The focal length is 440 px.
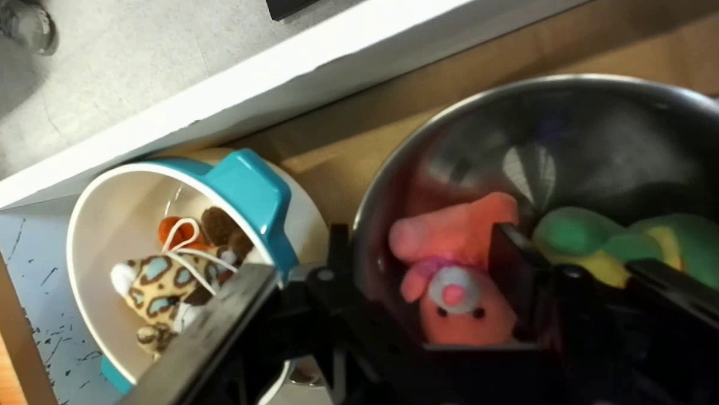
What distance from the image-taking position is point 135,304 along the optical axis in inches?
7.20

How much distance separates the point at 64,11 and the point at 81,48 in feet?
0.279

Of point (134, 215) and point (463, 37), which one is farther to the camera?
point (134, 215)

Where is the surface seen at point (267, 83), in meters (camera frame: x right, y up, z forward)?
(-0.030, 0.039, 0.141)

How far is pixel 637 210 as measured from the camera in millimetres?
165

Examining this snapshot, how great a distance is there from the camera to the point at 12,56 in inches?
40.40

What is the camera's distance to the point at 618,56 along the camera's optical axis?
0.166m

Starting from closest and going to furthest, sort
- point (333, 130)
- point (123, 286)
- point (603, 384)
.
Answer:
point (603, 384), point (123, 286), point (333, 130)

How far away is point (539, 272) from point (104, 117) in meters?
1.059

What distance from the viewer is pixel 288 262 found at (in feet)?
0.611

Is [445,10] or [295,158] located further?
[295,158]

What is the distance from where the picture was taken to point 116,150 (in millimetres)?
175

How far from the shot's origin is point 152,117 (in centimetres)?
16.3

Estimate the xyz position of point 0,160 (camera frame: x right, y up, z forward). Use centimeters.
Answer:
(-93.6, 11.1, 113.2)

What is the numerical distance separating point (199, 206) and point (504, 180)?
0.170m

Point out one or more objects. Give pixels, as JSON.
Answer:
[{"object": "plush toy", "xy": [460, 278]}]

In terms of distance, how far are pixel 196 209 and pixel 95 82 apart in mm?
881

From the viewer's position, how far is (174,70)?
86.0 centimetres
